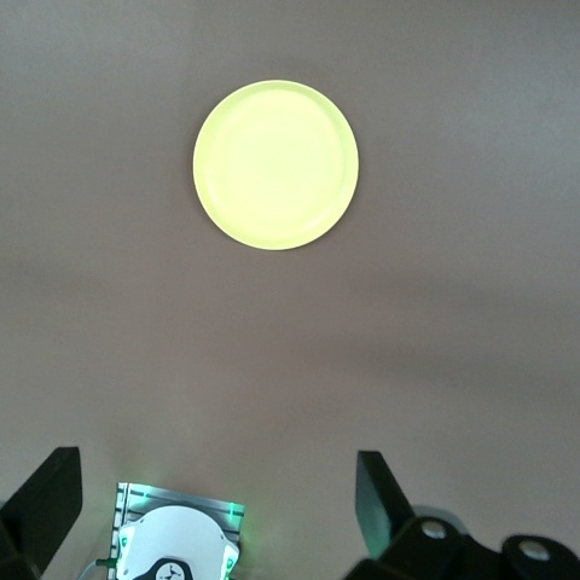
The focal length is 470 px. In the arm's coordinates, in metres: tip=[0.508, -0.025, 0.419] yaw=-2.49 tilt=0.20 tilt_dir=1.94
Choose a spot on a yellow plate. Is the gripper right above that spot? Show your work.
Yellow plate: pixel (276, 166)
Going straight down, the gripper lands at: (261, 234)
Gap right in the image ≈ 0.017 m
Gap up in the image ≈ 0.079 m
Image right, in the arm's axes = (cos(yaw), sin(yaw)) = (cos(-2.49), sin(-2.49)) = (-0.795, -0.606)
Image up, in the arm's axes = (-sin(yaw), cos(yaw)) = (0.606, -0.795)
Move = gap right · image right + gap up · image up = 0.017 · (-0.795, -0.606) + 0.079 · (0.606, -0.795) = (0.034, -0.073) m
New position = tip + move = (0.508, -0.025) + (0.034, -0.073) = (0.542, -0.098) m
Length of the move = √(0.034² + (-0.073)²) = 0.081 m
Lined up (within 0.02 m)? 0.081 ≥ 0.02, so no
